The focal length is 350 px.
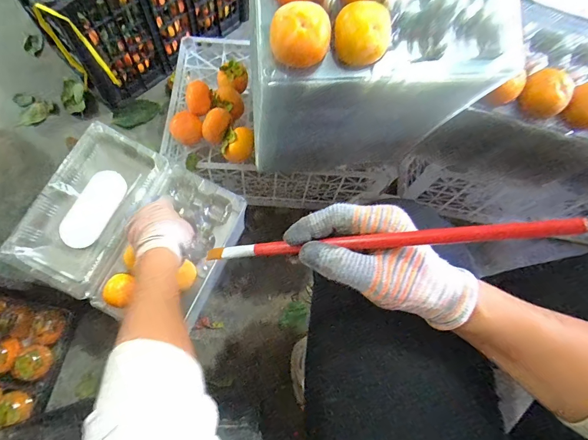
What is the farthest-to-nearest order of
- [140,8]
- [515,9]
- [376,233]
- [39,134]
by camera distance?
1. [39,134]
2. [140,8]
3. [515,9]
4. [376,233]

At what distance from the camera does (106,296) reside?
494mm

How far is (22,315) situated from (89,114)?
1.691ft

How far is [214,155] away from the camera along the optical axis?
675mm

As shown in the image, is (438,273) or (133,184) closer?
(438,273)

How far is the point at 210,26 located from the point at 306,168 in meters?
0.56

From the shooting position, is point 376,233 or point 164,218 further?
point 164,218

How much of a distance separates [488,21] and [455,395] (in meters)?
0.42

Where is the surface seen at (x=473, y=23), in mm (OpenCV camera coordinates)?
(186, -207, 383)

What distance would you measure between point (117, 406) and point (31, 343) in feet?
1.71

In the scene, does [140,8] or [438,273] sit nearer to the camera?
[438,273]

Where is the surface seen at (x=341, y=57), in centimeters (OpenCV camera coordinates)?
(4.5, -15.7, 34.0)

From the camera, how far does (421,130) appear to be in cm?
54.0

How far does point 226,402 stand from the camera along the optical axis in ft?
2.20

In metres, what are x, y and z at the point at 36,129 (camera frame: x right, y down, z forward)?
(-0.654, -0.230, 0.815)

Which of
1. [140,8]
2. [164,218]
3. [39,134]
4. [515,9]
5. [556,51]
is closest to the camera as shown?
[515,9]

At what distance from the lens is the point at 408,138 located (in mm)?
569

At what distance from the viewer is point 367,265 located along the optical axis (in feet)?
0.85

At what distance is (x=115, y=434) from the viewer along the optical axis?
0.742 feet

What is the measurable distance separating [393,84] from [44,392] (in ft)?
2.50

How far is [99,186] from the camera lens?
0.57 meters

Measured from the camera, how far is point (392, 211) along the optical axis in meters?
0.27

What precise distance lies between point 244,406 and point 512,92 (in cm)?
67.9
